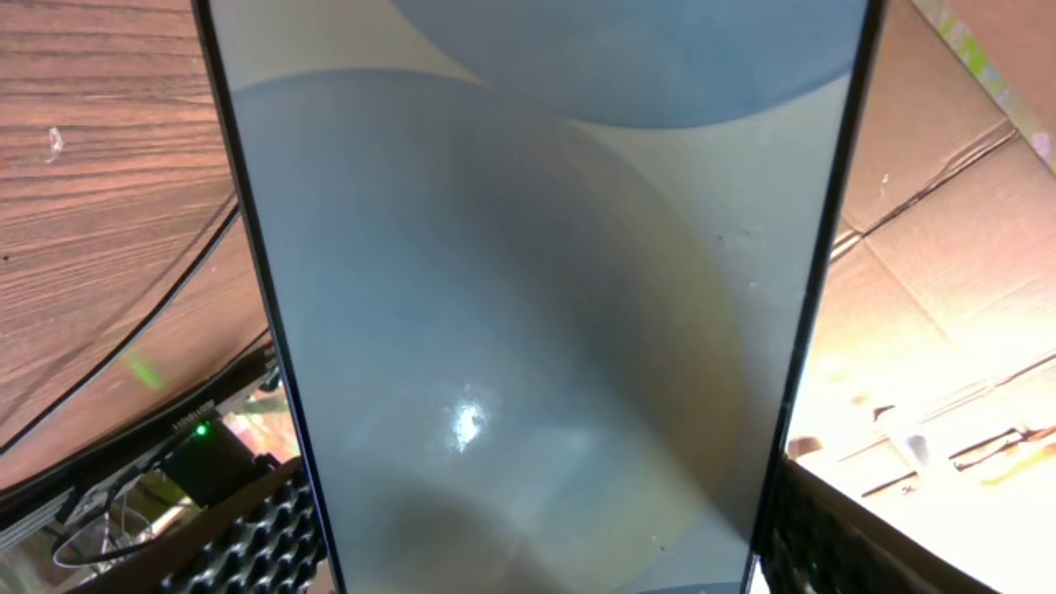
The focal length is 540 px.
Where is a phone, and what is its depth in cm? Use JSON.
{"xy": [540, 172], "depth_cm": 6.3}
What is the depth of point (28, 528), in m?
0.398
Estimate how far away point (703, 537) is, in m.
0.085
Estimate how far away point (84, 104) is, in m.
0.162
